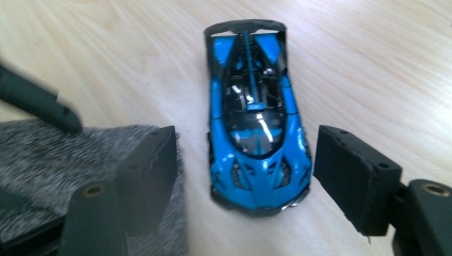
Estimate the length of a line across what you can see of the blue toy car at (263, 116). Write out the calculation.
Real size ≈ 6.1 cm
Endpoints: (210, 120), (297, 115)
Size in pixels = √((297 - 210)² + (120 - 115)²) = 87 px
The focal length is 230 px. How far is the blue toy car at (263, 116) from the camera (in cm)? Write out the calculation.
Distance from the camera = focal length × real size / size in pixels = 230 × 6.1 / 87 = 16.1 cm
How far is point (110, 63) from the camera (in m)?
0.224
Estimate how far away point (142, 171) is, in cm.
6.7
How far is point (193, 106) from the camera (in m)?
0.198
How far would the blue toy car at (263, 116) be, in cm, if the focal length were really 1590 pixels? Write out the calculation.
Distance from the camera = focal length × real size / size in pixels = 1590 × 6.1 / 87 = 111.5 cm
